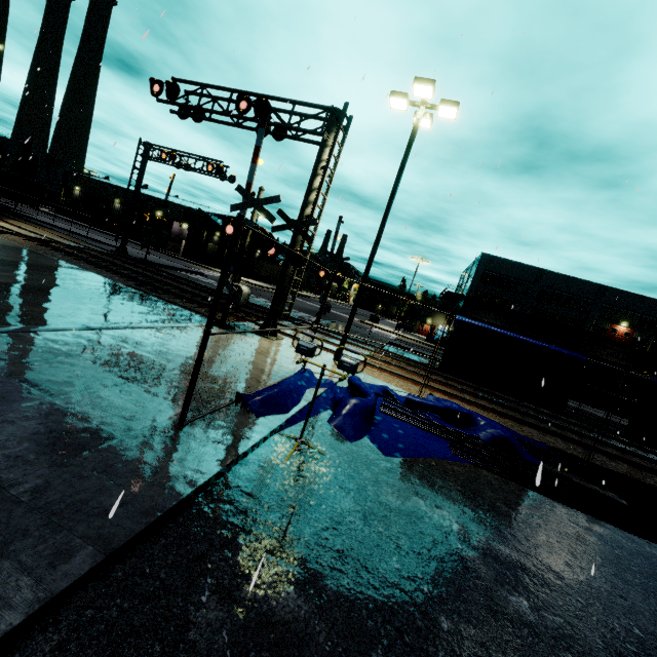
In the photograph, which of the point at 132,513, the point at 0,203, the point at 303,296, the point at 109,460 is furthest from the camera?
the point at 303,296

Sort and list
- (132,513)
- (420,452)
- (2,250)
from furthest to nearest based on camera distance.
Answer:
(2,250), (420,452), (132,513)

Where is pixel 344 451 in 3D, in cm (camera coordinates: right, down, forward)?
(29, 223, 597)

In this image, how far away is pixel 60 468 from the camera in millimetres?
3295

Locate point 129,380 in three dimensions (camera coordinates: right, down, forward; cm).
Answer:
(-341, 89, 563)

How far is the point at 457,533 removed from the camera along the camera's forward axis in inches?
183

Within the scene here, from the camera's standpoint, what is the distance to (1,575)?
2240 millimetres

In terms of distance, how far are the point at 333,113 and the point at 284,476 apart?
12.4 meters

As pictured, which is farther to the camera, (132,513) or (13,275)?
(13,275)

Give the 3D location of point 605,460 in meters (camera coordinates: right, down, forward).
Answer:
(9.36, 4.46, 11.11)

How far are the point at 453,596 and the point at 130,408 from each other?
4.73 metres

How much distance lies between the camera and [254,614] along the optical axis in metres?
2.67

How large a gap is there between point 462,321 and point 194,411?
8808 millimetres

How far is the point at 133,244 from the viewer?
48.6 meters

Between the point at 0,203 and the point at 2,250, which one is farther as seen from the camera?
the point at 0,203

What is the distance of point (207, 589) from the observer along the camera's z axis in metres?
2.75

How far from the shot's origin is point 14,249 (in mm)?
15109

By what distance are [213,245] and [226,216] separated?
5670 mm

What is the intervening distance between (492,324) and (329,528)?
5010cm

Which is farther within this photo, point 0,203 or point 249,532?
point 0,203

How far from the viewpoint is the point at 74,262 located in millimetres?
16672

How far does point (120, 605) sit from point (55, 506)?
1073mm

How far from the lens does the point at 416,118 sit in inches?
461
